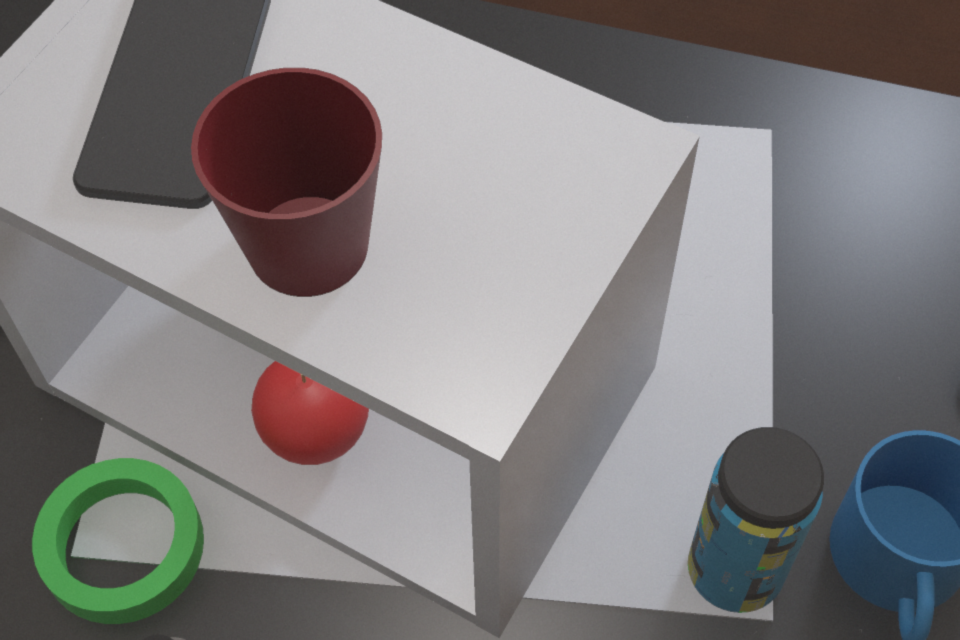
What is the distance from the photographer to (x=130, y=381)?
1001 millimetres

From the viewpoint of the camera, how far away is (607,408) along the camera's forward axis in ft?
2.997

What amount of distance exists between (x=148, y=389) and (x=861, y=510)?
1.565ft

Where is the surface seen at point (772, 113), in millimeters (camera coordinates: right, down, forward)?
(229, -161, 1139)

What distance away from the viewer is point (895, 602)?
0.919m

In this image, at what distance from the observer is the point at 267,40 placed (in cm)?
83.6

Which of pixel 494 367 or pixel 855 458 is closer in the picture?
pixel 494 367

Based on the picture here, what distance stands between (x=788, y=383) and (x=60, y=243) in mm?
508

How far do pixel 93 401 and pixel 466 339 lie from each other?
1.208ft

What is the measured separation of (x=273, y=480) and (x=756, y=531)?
12.81 inches

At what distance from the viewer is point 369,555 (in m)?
0.934

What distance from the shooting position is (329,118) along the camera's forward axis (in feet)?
2.383

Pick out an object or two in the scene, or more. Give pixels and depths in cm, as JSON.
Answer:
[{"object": "mug", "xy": [908, 520], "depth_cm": 95.9}, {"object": "jar", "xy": [755, 518], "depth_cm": 80.6}]

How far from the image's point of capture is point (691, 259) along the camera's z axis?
1067 mm

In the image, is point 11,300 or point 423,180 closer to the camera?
point 423,180

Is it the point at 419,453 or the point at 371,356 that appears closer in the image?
the point at 371,356

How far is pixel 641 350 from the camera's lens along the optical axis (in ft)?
3.067

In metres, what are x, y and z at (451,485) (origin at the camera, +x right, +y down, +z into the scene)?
(-0.019, 0.109, 0.958)
